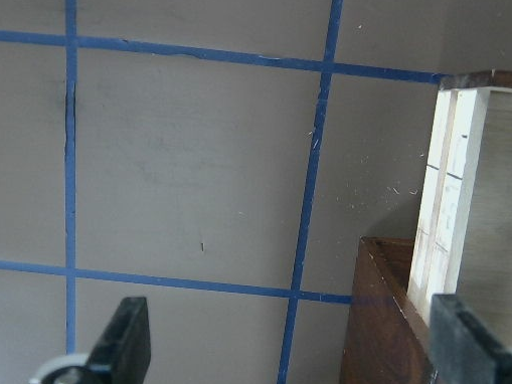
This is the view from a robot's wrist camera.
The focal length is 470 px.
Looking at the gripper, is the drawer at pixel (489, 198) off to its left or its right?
Right

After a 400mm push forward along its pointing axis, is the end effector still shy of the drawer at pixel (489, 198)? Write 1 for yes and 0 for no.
0

